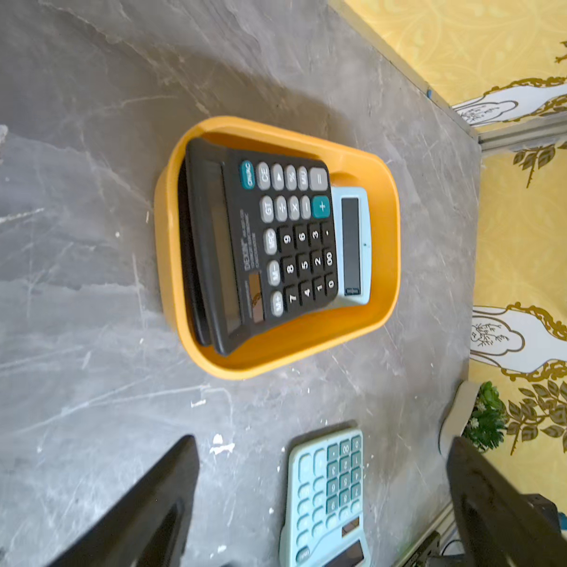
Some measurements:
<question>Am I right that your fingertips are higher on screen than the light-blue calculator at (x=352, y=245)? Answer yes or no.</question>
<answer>No.</answer>
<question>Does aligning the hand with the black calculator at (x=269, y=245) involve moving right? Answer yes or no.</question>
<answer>No.</answer>
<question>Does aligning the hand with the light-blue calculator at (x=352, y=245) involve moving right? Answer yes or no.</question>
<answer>Yes.</answer>
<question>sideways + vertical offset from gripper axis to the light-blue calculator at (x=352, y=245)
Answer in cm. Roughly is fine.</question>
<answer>4 centimeters to the right, 4 centimeters down.</answer>
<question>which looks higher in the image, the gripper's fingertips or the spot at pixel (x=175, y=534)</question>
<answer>The gripper's fingertips.</answer>
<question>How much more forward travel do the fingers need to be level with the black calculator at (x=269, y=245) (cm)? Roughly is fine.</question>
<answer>About 15 centimeters.</answer>
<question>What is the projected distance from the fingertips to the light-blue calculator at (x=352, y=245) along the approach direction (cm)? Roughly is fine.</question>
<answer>About 25 centimeters.</answer>
